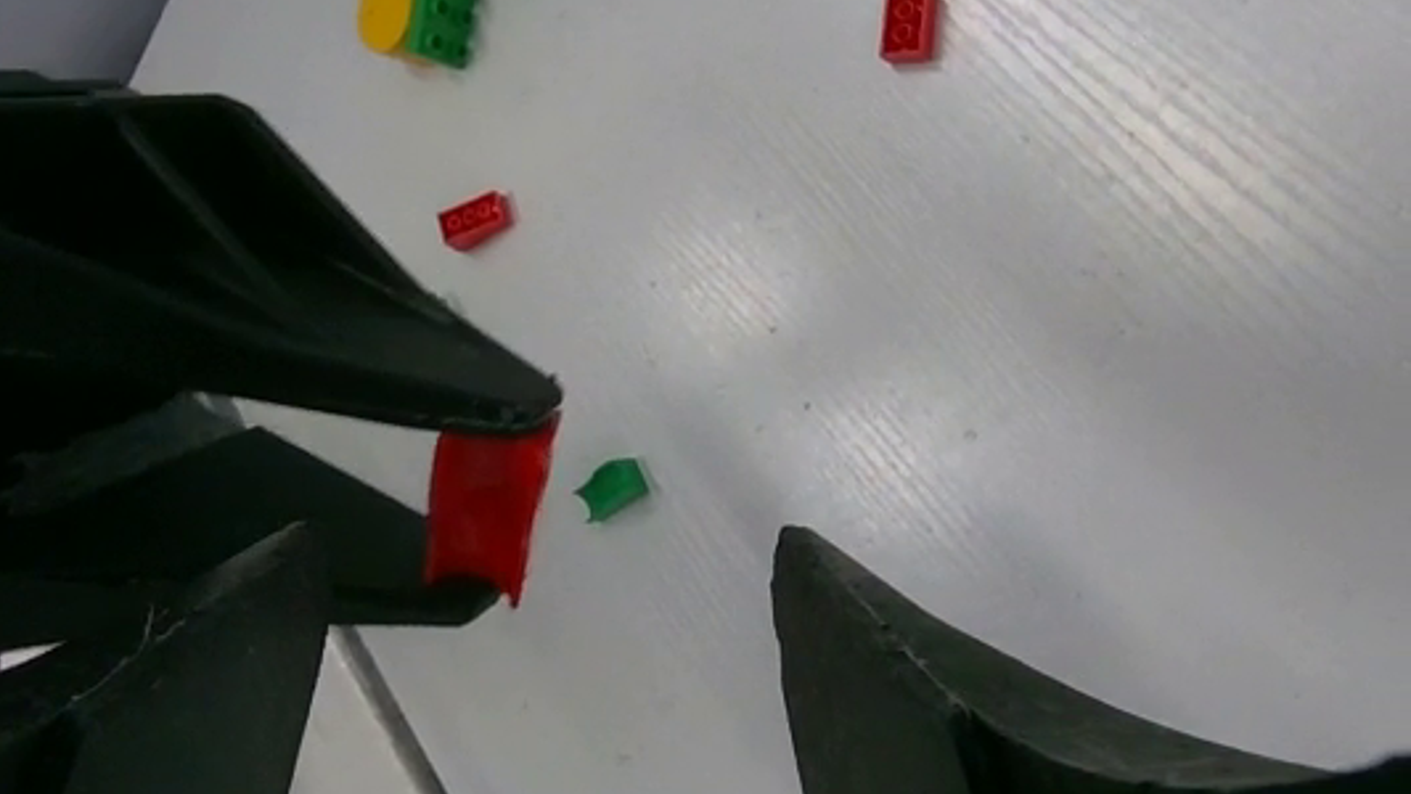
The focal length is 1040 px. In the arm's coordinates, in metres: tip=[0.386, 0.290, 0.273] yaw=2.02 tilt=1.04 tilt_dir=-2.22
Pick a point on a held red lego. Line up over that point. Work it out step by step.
Held red lego: pixel (491, 512)
Where the gripper would land: (1034, 474)
Offset right in the picture ≈ -0.011 m
Offset up in the picture ≈ 0.004 m
Picture right, in the arm's axes = (cos(yaw), sin(yaw)) = (cos(2.02), sin(2.02)) = (-0.434, 0.901)
Picture up, in the arm's axes = (-sin(yaw), cos(yaw)) = (-0.901, -0.434)
Move = offset right × picture right + offset up × picture up = -0.011 × (-0.434, 0.901) + 0.004 × (-0.901, -0.434) = (0.001, -0.012) m
Goal = tip + move = (0.386, 0.290) + (0.001, -0.012) = (0.387, 0.278) m
Length of the move = √(0.001² + (-0.012)²) = 0.012 m
Lined up before the move (within 0.02 m)? 0.012 < 0.02, so yes
